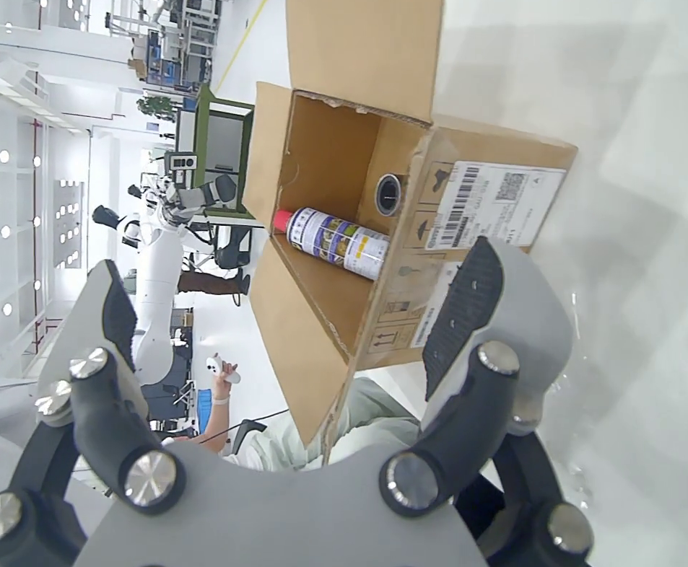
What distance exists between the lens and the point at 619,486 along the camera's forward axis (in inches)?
11.82

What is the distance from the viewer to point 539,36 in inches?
12.25

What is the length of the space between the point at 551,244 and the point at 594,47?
0.563 ft

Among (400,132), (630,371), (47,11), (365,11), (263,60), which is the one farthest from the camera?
(47,11)

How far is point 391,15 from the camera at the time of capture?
215 millimetres

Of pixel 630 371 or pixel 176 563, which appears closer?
pixel 176 563

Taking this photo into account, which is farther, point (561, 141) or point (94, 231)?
point (94, 231)

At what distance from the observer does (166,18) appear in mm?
4492

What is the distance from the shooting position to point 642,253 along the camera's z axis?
27.1 centimetres

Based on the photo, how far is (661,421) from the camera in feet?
0.888

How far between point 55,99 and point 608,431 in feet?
26.229

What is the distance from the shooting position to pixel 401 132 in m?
0.490

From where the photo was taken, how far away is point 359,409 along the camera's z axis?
1001mm

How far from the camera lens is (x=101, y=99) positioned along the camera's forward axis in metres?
5.262

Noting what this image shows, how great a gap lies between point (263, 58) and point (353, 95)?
352.0cm

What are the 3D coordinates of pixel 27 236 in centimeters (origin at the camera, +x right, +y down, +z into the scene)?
(-591.0, -80.8, 554.3)

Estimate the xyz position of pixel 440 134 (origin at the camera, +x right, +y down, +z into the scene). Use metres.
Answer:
(0.068, -0.105, 0.240)

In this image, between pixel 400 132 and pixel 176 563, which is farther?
pixel 400 132

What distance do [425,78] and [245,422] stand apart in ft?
4.325

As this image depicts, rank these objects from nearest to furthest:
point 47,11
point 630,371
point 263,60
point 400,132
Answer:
point 630,371 → point 400,132 → point 263,60 → point 47,11

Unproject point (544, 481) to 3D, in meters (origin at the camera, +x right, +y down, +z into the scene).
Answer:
(0.043, 0.042, 0.080)

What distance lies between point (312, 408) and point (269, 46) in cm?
352.8

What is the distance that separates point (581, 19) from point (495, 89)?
0.096 metres
